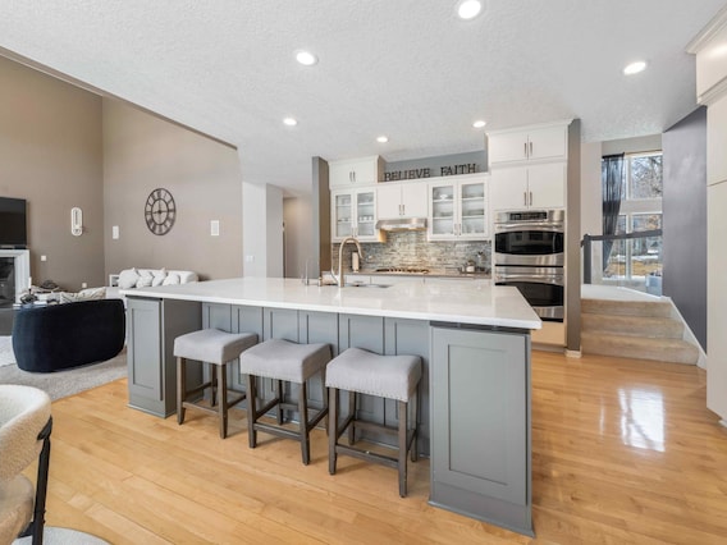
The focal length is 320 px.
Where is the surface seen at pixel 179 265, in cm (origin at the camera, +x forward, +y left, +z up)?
(703, 389, 15)

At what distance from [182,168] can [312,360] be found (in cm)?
673

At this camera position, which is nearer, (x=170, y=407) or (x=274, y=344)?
(x=274, y=344)

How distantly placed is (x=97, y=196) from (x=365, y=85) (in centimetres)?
796

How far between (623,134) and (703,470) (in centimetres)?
364

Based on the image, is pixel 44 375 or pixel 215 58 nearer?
pixel 215 58

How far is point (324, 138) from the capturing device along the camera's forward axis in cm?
402

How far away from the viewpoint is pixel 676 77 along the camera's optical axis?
2.50 meters

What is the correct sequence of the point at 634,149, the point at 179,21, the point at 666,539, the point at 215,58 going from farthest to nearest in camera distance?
the point at 634,149
the point at 215,58
the point at 179,21
the point at 666,539

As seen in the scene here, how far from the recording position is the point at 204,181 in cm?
666

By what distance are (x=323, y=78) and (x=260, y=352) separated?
2.23 meters

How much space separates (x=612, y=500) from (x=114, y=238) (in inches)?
377

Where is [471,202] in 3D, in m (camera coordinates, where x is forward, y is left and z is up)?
(4.24, -1.46, 0.94)

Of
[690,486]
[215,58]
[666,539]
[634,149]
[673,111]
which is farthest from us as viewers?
[634,149]

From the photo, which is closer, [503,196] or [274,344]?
[274,344]

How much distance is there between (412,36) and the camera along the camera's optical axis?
83.0 inches

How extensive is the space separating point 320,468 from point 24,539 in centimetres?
120

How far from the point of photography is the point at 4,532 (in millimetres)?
792

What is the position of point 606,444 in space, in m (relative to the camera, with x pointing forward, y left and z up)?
(1.85, -1.46, -1.03)

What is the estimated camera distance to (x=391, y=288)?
2.32 meters

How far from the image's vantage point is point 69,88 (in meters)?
7.27

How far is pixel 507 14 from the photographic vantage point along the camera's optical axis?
1.88 metres

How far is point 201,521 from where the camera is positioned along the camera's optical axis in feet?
4.67
